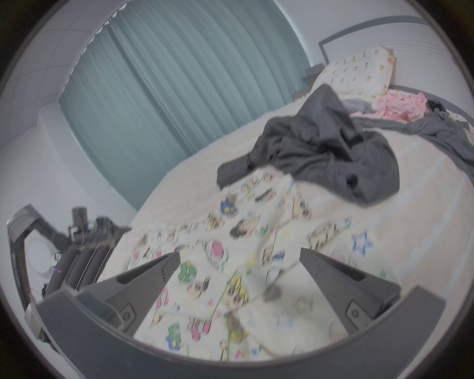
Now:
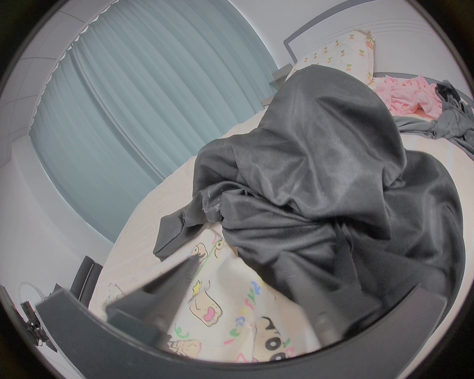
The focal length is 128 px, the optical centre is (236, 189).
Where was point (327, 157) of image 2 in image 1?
[324, 125]
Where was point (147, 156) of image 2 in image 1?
[182, 129]
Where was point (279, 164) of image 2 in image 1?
[308, 127]
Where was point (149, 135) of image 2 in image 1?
[186, 110]
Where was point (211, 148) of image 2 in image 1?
[276, 119]
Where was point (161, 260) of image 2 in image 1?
[221, 188]
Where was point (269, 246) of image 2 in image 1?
[300, 162]
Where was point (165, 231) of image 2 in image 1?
[228, 168]
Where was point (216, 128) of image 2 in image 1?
[248, 112]
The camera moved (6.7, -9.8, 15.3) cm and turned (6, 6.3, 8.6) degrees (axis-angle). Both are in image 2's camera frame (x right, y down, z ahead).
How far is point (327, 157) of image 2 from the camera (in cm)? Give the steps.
In image 1: (324, 125)
Lens distortion: too large to triangulate
Estimated depth ≈ 6.2 cm
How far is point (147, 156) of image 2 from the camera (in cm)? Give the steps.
In image 1: (182, 129)
Lens distortion: too large to triangulate
Estimated depth ≈ 114.3 cm
